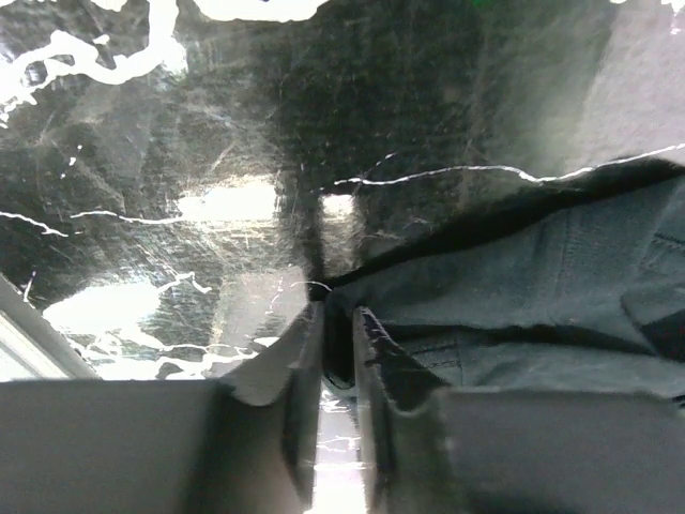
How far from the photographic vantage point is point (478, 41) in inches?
3.43

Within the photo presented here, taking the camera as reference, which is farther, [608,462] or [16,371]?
[16,371]

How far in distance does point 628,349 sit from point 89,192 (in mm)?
187

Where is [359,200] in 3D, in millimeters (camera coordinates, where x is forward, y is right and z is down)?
(116, 4, -17)

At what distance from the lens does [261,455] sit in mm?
54

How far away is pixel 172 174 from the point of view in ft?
0.36

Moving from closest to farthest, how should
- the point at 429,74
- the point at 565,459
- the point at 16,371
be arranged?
1. the point at 565,459
2. the point at 429,74
3. the point at 16,371

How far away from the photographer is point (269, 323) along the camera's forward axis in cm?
15.6

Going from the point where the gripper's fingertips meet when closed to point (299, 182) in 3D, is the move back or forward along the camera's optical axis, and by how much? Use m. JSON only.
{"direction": "back", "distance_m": 0.037}

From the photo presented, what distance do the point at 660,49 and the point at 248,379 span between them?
0.11 metres

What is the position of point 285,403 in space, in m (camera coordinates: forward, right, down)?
(0.064, -0.009, 0.022)

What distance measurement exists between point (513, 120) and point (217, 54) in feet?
0.23

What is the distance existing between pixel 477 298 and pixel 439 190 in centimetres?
4.1

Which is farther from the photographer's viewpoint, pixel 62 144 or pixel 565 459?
pixel 62 144

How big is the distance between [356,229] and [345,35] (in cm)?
5.3

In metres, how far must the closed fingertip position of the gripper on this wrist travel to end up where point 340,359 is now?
0.02

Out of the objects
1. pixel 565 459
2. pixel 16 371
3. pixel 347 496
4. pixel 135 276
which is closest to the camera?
pixel 565 459

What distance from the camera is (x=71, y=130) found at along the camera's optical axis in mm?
100

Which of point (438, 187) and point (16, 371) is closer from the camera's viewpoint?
point (438, 187)

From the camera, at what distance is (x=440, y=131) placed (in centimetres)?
10.2

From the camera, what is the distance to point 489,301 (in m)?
0.13

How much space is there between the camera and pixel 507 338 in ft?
0.50

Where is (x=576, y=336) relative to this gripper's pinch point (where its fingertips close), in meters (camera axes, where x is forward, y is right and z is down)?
(0.001, 0.086, 0.008)

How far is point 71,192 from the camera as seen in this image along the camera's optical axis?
0.11 metres

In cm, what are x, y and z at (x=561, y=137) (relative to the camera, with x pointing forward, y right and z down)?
(10.3, 5.4, -3.1)

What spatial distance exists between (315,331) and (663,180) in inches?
4.07

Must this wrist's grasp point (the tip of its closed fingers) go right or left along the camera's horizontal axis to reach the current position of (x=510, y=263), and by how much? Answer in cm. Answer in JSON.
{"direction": "right", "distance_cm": 5.3}
